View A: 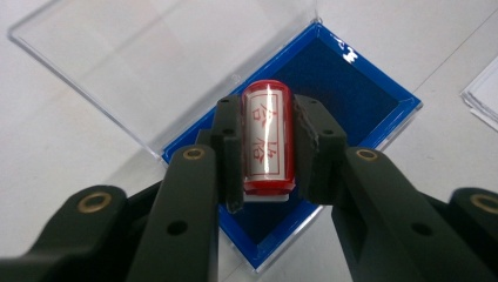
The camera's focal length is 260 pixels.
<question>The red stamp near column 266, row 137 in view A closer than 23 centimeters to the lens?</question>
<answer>yes</answer>
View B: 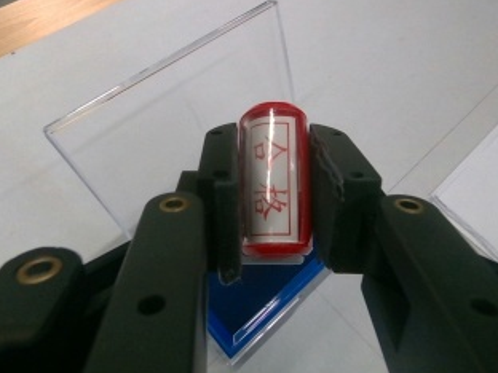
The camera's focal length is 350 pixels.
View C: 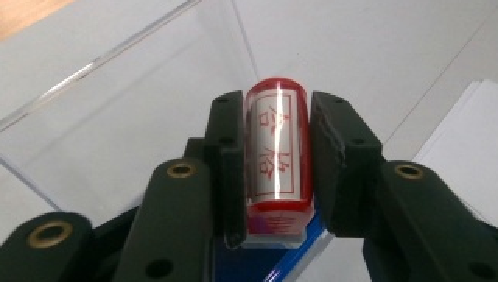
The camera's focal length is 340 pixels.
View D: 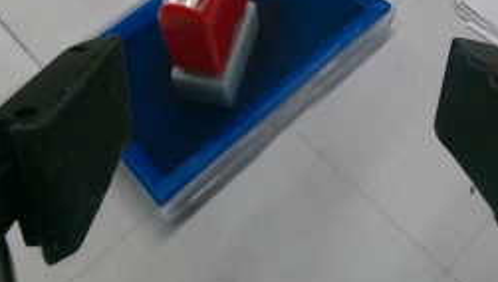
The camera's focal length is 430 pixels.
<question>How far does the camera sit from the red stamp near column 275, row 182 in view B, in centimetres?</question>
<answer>roughly 10.2 centimeters</answer>
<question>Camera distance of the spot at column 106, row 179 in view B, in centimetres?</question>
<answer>roughly 19.7 centimeters</answer>
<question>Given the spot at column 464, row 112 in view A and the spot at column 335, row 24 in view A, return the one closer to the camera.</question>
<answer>the spot at column 464, row 112 in view A</answer>
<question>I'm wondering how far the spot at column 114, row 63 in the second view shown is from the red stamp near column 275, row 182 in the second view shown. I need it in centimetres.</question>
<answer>roughly 24.4 centimeters</answer>
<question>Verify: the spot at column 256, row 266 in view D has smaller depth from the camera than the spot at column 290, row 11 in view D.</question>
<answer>yes</answer>
